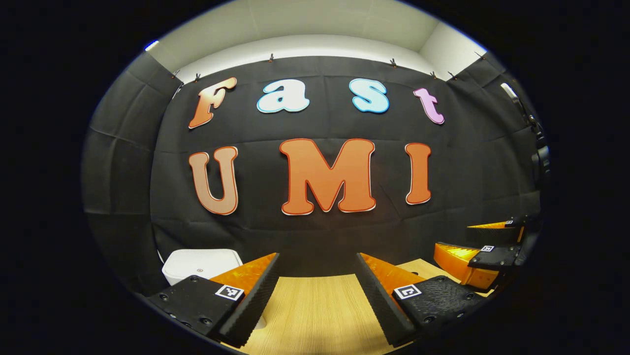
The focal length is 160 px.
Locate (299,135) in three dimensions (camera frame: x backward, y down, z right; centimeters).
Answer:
(-59.5, -20.0, -6.0)

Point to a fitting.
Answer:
[538, 158]

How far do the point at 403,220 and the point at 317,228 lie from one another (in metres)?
0.384

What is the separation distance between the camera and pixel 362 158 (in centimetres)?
57.9

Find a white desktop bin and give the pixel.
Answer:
(202, 262)

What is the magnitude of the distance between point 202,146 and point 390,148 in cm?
84.8

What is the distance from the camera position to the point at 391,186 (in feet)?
1.947

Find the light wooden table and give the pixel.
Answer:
[315, 305]

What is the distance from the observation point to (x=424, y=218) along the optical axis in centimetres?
59.0

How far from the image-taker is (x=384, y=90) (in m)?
0.578

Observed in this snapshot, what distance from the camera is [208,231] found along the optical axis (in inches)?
22.55

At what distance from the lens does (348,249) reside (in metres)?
0.597

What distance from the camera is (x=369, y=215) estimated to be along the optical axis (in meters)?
0.592

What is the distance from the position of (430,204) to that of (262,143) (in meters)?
0.806

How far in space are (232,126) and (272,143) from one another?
23.1 cm

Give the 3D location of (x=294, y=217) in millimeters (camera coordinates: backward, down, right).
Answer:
(-593, 165, -76)

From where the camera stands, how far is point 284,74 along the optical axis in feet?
1.979
